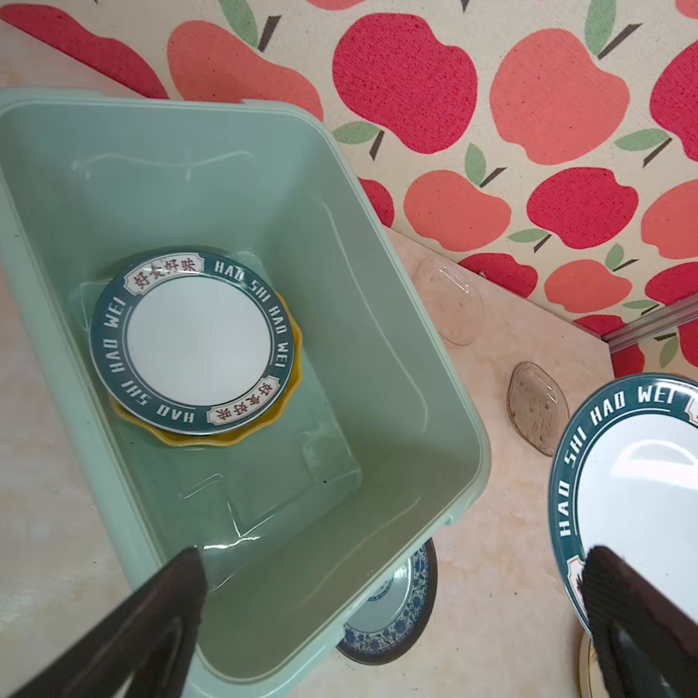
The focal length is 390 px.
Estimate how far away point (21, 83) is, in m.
0.423
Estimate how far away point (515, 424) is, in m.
0.641
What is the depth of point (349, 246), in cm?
38.3
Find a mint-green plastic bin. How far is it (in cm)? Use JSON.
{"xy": [27, 253], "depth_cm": 20.8}
